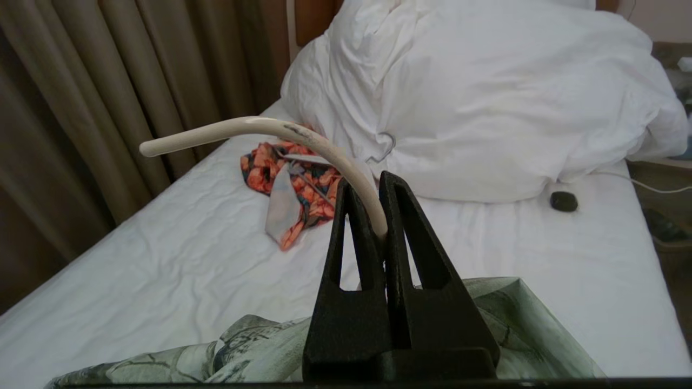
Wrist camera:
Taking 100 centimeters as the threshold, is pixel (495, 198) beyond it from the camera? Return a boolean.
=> false
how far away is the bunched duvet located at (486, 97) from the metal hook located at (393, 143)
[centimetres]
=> roughly 23.2 centimeters
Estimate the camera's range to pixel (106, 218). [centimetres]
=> roughly 147.4 centimeters
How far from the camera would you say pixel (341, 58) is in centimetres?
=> roughly 92.7 centimeters
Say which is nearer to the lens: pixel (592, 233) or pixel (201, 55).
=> pixel (592, 233)
